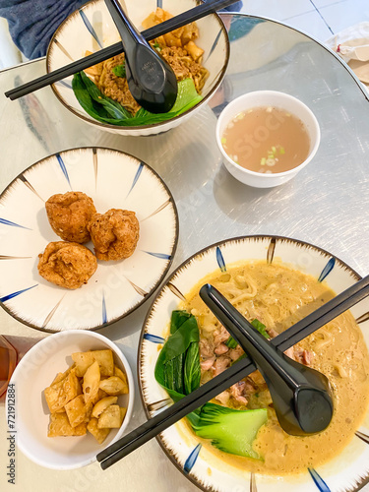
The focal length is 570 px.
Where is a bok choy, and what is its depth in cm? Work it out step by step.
Pixel: (188, 380)
Endpoints: (170, 321), (249, 457)
Size in pixels = sqrt((249 - 170)^2 + (457 - 321)^2) = 157 px
Actual size: about 13.9 cm
Depth = focal length * actual size / size in pixels = 570 * 13.9 / 157 = 50.5 cm
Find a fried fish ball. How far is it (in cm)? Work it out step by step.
Pixel: (67, 264)
Endpoints: (38, 261), (96, 267)
Size in pixels = sqrt((96 - 38)^2 + (267 - 261)^2) = 58 px
Actual size: about 5.7 cm
Depth = focal length * actual size / size in pixels = 570 * 5.7 / 58 = 56.0 cm
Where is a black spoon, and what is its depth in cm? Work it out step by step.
Pixel: (278, 372)
Endpoints: (204, 285), (324, 427)
Size in pixels = sqrt((324 - 204)^2 + (427 - 285)^2) = 186 px
Actual size: about 14.3 cm
Depth = focal length * actual size / size in pixels = 570 * 14.3 / 186 = 43.8 cm
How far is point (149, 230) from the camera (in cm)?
57.1
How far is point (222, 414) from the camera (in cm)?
47.9
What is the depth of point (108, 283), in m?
0.561
